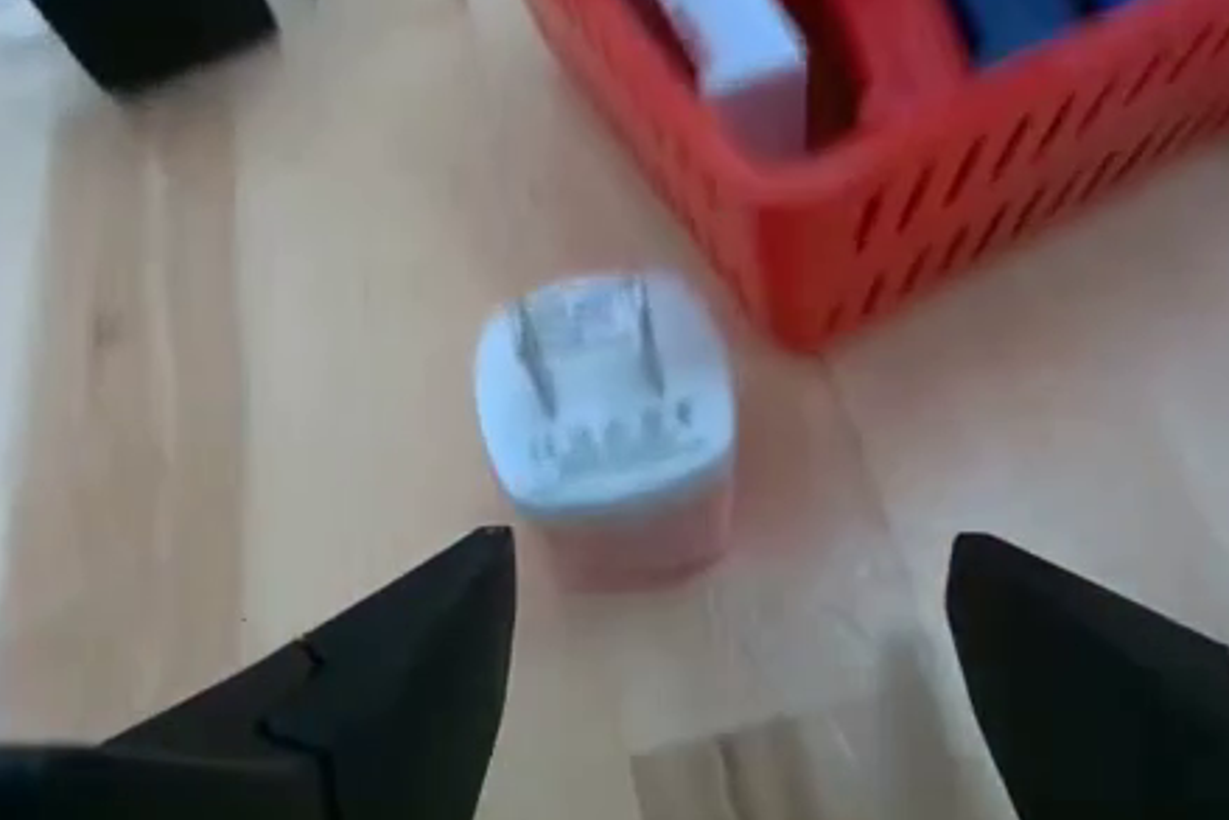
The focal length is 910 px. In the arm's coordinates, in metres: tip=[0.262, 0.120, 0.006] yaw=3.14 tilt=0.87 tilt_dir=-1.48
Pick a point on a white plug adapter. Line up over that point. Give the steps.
White plug adapter: at (606, 421)
Spot straight below the gripper: (741, 619)
Error right in the image ≈ -0.013 m
Error up in the image ≈ 0.013 m
Image right, in the arm's axes = (cos(yaw), sin(yaw)) = (cos(3.14), sin(3.14)) = (-1.000, 0.002)
Image up, in the arm's axes = (-sin(yaw), cos(yaw)) = (-0.002, -1.000)
Move = error right × image right + error up × image up = -0.013 × (-1.000, 0.002) + 0.013 × (-0.002, -1.000) = (0.013, -0.013) m
New position = tip + move = (0.262, 0.120) + (0.013, -0.013) = (0.275, 0.107) m
Distance to move = √(0.013² + (-0.013)²) = 0.018 m
Lined up before moving (within 0.02 m)? 0.018 < 0.02, so yes
